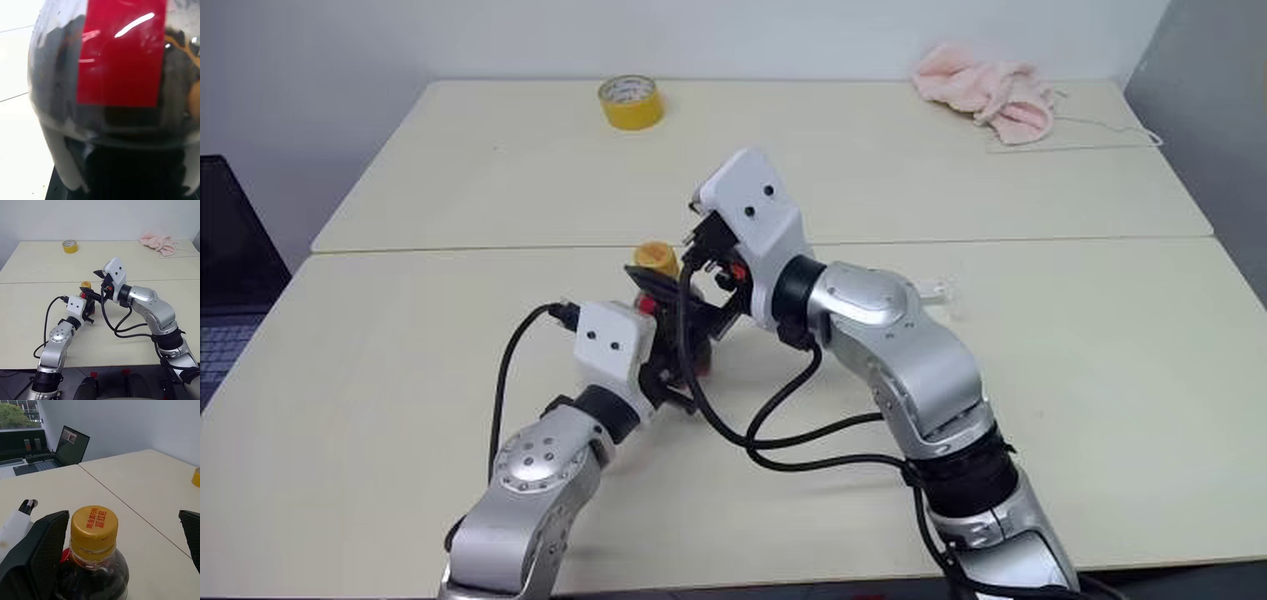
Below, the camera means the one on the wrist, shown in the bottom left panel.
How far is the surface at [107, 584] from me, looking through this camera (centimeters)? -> 11.0 centimeters
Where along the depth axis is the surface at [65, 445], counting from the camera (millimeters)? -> 996 millimeters
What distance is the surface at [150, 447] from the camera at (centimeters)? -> 83.3 centimeters
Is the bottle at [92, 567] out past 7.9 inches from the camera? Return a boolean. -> False
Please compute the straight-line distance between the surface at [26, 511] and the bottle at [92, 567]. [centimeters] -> 7.2 centimeters
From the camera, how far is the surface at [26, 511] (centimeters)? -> 13.6 centimeters
